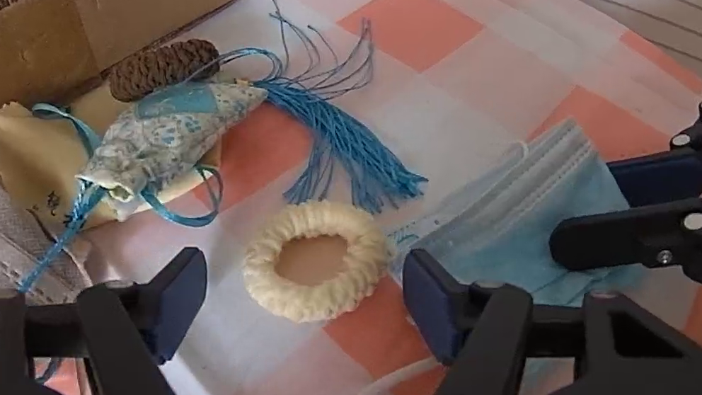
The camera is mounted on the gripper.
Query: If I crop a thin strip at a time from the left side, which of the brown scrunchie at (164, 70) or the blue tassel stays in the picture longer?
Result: The blue tassel
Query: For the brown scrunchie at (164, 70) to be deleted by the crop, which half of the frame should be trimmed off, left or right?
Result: Left
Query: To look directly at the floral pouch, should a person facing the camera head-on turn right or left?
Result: Right
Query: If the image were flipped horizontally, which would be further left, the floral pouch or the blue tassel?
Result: The blue tassel
